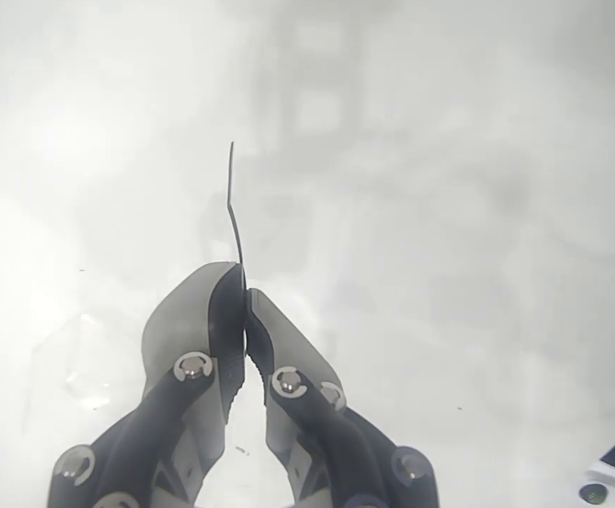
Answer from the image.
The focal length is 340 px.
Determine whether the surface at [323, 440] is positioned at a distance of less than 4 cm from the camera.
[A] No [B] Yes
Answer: A
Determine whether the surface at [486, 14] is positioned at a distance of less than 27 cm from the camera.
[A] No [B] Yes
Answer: B
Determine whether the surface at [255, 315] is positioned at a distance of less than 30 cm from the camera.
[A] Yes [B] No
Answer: A
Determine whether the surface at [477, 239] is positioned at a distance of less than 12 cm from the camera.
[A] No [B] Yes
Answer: A
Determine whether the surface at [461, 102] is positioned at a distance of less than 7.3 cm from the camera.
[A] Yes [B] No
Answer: B
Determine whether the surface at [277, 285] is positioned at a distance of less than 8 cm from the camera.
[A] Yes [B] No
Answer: B
